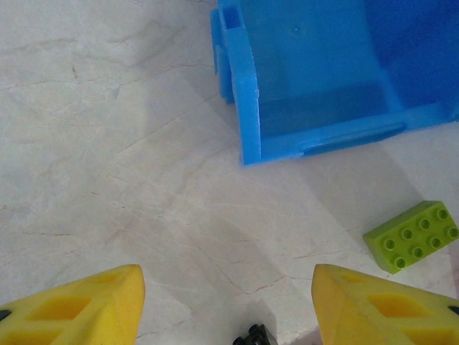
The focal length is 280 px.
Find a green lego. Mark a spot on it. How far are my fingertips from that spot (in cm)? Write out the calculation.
Where the fingertips would meet: at (227, 280), depth ≈ 9.3 cm
Green lego: at (426, 228), depth ≈ 21.7 cm
Forward = object depth − fingertip depth = 21.7 − 9.3 = 12.4 cm
Right of the fingertips ≈ 15.5 cm
Down from the fingertips ≈ 0.7 cm
Straight-line distance = √(forward² + right² + down²) = √(12.4² + 15.5² + 0.7²) = 19.9 cm
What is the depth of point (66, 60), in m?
0.248
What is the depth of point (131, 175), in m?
0.240
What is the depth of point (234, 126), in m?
0.244
